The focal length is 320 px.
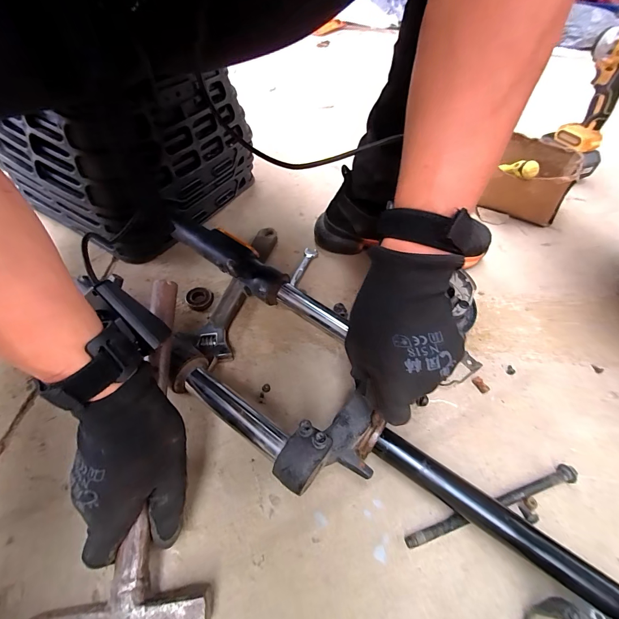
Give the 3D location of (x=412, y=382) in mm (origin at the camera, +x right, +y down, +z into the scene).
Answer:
(74, 52, 231)

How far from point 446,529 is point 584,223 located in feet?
2.19

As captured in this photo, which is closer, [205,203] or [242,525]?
[242,525]

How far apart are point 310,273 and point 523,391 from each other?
12.59 inches

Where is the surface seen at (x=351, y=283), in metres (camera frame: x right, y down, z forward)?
(0.063, -0.039, 0.482)

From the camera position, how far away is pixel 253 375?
1.233 ft

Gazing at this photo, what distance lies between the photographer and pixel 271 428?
0.28 meters

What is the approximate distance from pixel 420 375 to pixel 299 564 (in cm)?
19.2

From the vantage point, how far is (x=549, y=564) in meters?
0.26

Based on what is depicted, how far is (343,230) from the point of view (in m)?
0.48

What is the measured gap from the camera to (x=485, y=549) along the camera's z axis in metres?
0.29

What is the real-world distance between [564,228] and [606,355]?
0.30 m

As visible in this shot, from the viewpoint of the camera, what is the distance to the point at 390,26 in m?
1.83

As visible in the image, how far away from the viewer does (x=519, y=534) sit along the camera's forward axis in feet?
0.87

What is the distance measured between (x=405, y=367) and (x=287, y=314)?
23.3cm

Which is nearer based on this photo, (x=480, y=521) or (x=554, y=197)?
(x=480, y=521)

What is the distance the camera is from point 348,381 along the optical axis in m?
0.38

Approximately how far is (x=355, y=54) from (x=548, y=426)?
2.22 meters

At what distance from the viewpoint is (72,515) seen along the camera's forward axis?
0.917 ft

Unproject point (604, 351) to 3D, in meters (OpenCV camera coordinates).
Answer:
(0.400, 0.056, 0.437)

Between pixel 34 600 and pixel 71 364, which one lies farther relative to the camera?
pixel 34 600

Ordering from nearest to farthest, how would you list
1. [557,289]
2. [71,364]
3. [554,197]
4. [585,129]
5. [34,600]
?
[71,364] < [34,600] < [557,289] < [554,197] < [585,129]

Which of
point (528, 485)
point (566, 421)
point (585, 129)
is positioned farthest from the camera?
point (585, 129)
